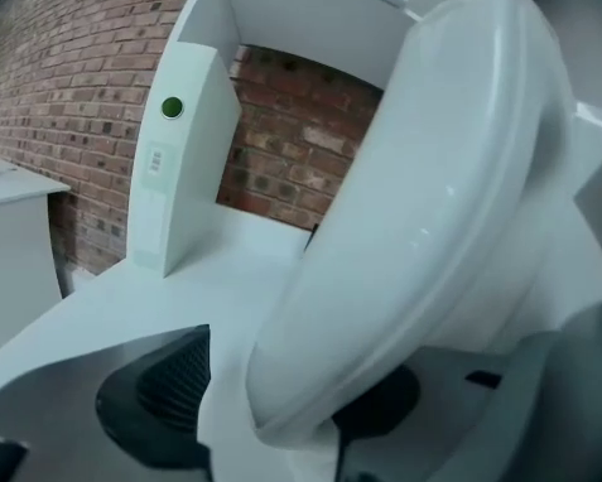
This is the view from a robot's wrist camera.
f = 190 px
the tall white box at (x=168, y=159)/the spot at pixel (x=111, y=106) closer to camera: tall white box at (x=168, y=159)
depth to the spot at pixel (x=153, y=314) (cm): 18.6
farther object (the spot at pixel (x=90, y=288) | the spot at pixel (x=92, y=250)): spot at pixel (x=92, y=250)
farthest of the spot at pixel (x=119, y=194) and the spot at pixel (x=255, y=332): spot at pixel (x=119, y=194)
